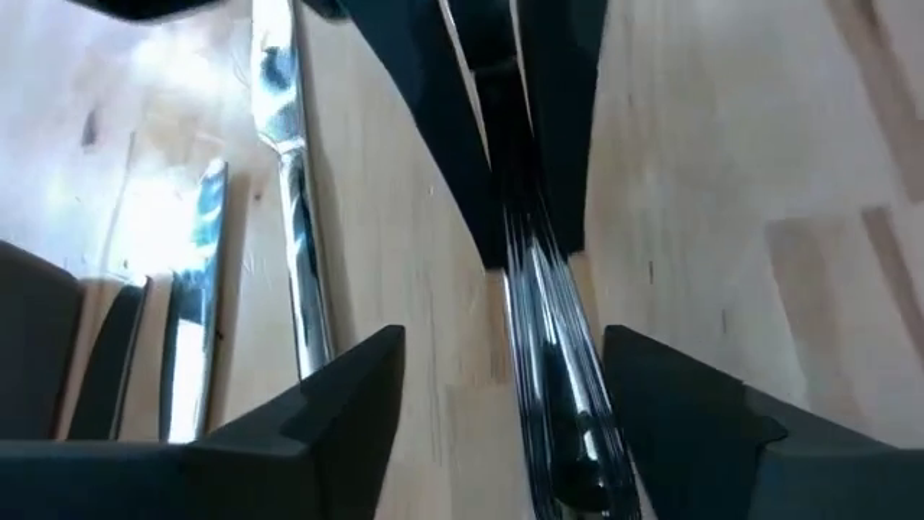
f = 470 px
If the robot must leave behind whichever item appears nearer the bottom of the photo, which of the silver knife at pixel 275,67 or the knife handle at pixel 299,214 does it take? The silver knife.
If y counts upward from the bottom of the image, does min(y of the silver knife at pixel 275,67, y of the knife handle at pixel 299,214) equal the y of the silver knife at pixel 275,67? No.
